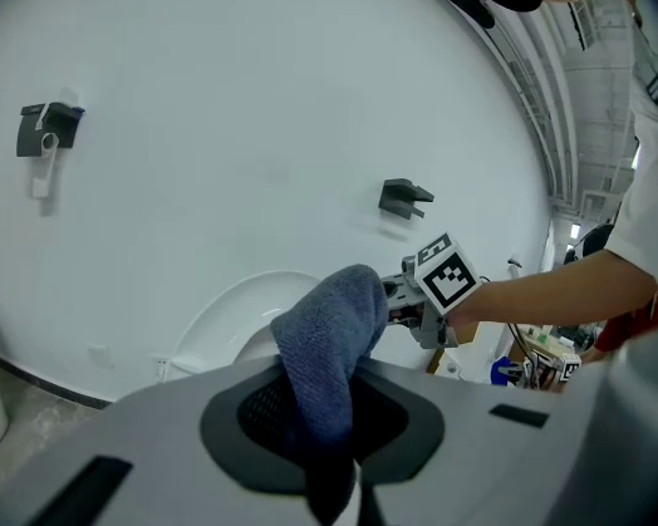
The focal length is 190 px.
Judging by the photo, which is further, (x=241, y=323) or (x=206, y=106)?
(x=206, y=106)

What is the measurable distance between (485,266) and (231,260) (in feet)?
5.144

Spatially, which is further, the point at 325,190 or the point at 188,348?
the point at 325,190

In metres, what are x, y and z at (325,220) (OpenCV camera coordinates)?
(-0.009, -0.128, 0.556)

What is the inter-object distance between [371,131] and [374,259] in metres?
0.438

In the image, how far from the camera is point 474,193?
88.0 centimetres

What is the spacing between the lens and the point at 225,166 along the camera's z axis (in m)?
0.398

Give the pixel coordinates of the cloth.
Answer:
(328, 334)

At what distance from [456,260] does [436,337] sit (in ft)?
0.429

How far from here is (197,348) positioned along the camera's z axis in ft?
0.677

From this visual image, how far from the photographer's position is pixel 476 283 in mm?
215

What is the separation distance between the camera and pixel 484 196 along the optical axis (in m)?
0.941

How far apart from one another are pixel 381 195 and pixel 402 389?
636 millimetres

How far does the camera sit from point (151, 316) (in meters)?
0.401

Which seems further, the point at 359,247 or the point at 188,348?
the point at 359,247

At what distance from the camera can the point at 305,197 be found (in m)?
0.511

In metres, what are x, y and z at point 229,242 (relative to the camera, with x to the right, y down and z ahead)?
(-0.261, -0.053, 0.456)

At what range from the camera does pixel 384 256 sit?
69.9 centimetres
